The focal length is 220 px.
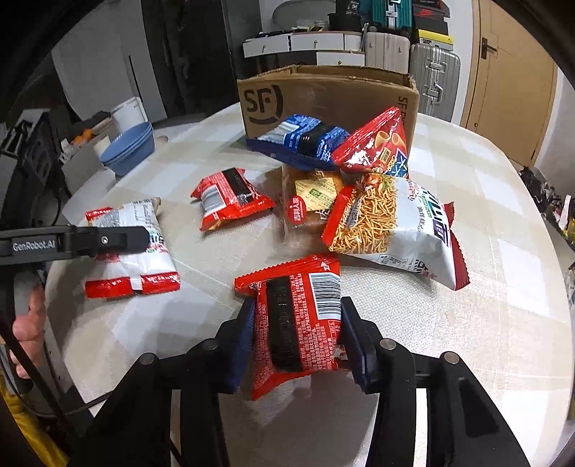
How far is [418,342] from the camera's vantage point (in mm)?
117

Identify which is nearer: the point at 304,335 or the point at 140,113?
the point at 304,335

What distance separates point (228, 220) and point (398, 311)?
6.10 inches

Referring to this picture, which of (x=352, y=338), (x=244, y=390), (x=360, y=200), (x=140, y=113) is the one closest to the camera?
(x=352, y=338)

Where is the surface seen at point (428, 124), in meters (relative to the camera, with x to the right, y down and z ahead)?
(0.280, -0.268, 0.354)

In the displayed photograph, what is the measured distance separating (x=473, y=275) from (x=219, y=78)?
240.7cm

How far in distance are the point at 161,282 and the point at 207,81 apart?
2.480 m

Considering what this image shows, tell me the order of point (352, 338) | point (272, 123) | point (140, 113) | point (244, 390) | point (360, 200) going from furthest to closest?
point (140, 113) > point (272, 123) > point (360, 200) > point (244, 390) > point (352, 338)

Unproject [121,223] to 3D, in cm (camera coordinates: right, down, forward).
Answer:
(-13.7, -2.0, 13.0)

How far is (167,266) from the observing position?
150mm

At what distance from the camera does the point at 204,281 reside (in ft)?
0.509

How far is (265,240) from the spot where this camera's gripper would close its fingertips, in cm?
6.7

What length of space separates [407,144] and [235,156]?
0.709 feet

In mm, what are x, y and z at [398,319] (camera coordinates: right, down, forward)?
(66, 46, 128)

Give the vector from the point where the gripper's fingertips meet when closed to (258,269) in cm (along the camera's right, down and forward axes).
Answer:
(-2.9, -2.2, 2.8)

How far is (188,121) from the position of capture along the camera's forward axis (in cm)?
199.0

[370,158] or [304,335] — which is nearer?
[304,335]

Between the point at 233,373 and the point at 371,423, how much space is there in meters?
0.090

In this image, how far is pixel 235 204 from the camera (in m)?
0.173

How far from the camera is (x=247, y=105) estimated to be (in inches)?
8.82

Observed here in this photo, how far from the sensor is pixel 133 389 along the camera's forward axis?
0.046m

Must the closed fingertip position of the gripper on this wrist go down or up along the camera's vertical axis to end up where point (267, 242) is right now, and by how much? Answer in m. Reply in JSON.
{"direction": "up", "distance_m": 0.042}

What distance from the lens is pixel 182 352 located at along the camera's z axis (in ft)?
0.407

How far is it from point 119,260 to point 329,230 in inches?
6.05

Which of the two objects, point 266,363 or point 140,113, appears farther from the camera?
point 140,113

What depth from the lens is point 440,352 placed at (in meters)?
0.111

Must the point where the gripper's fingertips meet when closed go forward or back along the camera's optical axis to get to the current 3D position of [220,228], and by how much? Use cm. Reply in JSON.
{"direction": "forward", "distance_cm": 5.5}
